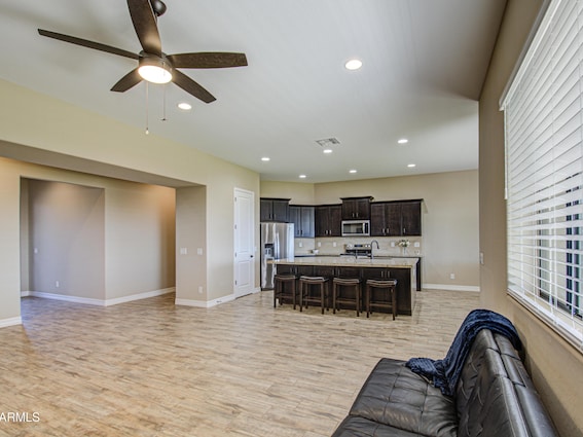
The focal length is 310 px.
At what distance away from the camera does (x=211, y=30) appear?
2375mm

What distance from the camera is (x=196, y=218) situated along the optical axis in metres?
6.08

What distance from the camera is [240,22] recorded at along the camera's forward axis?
2264 mm

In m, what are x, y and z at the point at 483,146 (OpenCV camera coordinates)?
(1.92, -0.72, 3.05)

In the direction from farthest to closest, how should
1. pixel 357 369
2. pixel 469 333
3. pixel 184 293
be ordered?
1. pixel 184 293
2. pixel 357 369
3. pixel 469 333

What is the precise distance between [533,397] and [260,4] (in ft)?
8.32

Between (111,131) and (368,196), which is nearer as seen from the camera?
(111,131)

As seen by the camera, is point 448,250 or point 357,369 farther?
point 448,250

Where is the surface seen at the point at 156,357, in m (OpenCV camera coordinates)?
(-1.55, 1.60, 3.59)

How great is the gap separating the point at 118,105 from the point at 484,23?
12.4 ft

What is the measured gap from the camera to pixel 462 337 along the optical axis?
203 centimetres

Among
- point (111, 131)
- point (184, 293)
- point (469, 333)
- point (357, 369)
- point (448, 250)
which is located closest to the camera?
point (469, 333)

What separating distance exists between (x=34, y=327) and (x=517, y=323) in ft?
20.4

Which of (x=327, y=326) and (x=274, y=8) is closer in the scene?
(x=274, y=8)

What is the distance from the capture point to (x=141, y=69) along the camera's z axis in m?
2.29

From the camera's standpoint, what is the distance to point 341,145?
5319 mm

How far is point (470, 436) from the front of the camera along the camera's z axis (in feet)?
4.15

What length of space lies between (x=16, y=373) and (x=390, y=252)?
7277 millimetres

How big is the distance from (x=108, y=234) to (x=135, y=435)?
513 centimetres

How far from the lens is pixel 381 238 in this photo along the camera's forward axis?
8.16 m

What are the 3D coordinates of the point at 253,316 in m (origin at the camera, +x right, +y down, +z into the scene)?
(-0.65, 1.68, 5.32)

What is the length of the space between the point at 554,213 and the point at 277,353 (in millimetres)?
3131

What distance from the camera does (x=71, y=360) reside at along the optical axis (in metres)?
3.53
